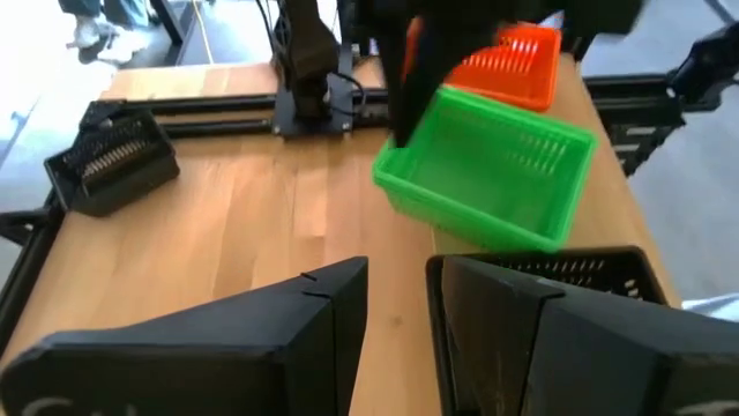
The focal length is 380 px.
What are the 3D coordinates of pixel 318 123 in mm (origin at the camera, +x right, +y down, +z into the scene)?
(-87, -144, 605)

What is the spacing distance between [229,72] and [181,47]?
1548 mm

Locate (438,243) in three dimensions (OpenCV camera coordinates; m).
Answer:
(0.089, 0.042, 0.504)

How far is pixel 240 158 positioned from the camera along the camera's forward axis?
60.3cm

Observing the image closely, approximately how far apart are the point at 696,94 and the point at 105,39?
2568 millimetres

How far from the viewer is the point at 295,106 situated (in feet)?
2.04

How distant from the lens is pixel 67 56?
2202 mm

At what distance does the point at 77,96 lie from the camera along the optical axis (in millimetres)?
2071

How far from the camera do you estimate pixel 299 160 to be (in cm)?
59.8

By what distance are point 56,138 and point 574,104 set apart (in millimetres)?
2399

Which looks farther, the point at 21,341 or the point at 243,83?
the point at 243,83

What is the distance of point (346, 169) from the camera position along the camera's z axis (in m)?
0.58

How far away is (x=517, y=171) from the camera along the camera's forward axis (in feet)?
1.22

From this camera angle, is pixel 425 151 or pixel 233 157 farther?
pixel 233 157

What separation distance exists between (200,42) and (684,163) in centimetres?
227.6

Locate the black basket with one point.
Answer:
(577, 277)

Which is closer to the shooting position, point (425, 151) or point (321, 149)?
point (425, 151)

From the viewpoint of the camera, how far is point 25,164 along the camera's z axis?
182.4 cm
